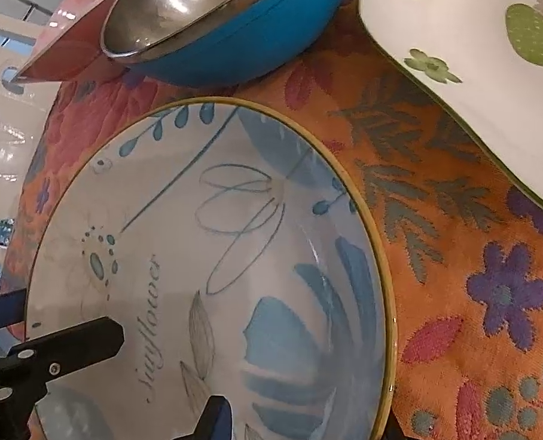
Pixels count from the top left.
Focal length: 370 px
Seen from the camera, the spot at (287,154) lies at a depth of 0.13 meters.
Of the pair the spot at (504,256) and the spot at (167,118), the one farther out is the spot at (167,118).
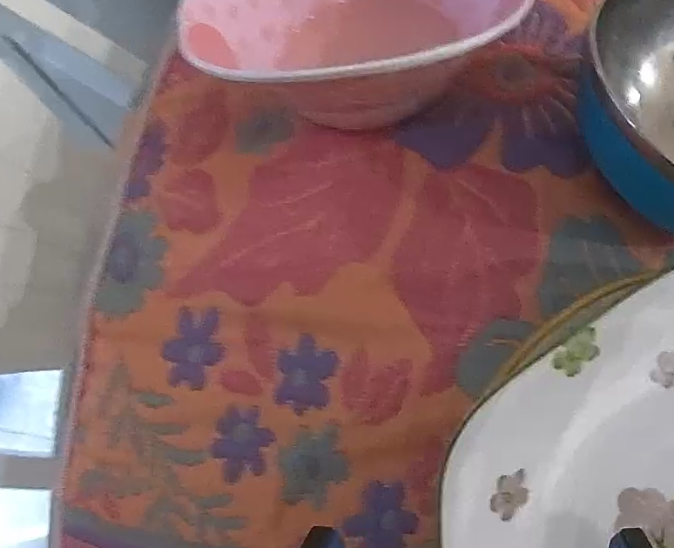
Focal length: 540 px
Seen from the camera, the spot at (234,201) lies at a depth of 0.22 meters.
